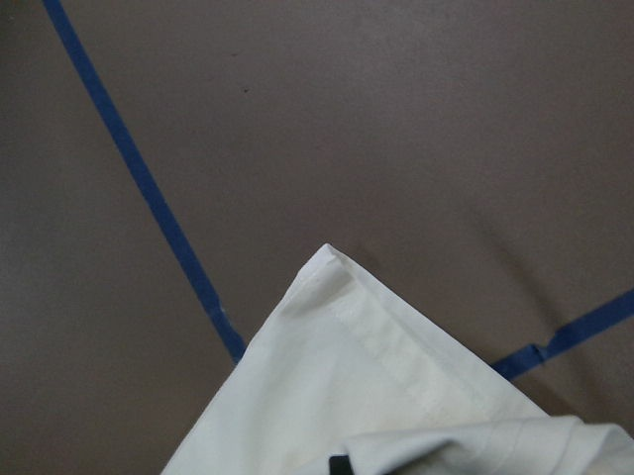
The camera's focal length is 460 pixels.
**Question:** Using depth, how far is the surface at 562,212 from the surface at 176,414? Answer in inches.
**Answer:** About 8.6 in

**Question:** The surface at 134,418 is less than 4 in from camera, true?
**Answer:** No

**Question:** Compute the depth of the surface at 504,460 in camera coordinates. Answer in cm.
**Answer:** About 17.5 cm

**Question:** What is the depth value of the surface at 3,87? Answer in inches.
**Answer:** About 10.9 in

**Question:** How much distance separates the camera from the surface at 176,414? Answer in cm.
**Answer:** About 24.3 cm

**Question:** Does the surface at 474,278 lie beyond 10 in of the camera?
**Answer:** No

